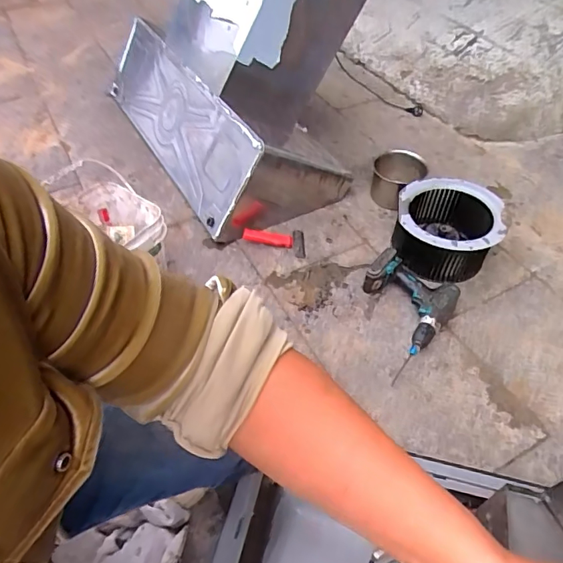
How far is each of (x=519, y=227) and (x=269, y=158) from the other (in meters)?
0.71

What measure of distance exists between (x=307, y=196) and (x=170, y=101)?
20.87 inches

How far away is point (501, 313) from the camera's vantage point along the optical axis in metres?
1.11

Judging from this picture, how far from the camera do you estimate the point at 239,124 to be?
1.18 m

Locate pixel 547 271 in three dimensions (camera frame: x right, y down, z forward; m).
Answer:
(0.669, -0.024, 1.194)

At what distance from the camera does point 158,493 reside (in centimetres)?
46.1

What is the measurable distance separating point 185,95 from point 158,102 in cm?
16.4

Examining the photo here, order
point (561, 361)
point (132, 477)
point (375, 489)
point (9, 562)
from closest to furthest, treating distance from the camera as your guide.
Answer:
point (9, 562) < point (375, 489) < point (132, 477) < point (561, 361)

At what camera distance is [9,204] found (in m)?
0.23

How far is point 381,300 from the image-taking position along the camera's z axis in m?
1.12

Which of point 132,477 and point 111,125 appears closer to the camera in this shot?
point 132,477

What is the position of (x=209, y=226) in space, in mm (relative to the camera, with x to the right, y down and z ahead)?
(-187, -143, 1234)

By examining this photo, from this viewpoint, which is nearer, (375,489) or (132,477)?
(375,489)

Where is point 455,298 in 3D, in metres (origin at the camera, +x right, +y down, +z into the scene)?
(0.396, 0.039, 1.080)

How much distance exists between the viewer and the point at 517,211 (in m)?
1.35

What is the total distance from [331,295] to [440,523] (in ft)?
2.80

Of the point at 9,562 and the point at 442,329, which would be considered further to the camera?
the point at 442,329

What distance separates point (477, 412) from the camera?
37.07 inches

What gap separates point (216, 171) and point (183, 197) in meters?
0.18

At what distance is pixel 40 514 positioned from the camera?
0.806 feet

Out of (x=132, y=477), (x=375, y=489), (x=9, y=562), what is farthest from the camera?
(x=132, y=477)

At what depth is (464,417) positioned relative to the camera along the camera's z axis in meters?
0.93

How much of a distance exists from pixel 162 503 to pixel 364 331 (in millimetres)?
545
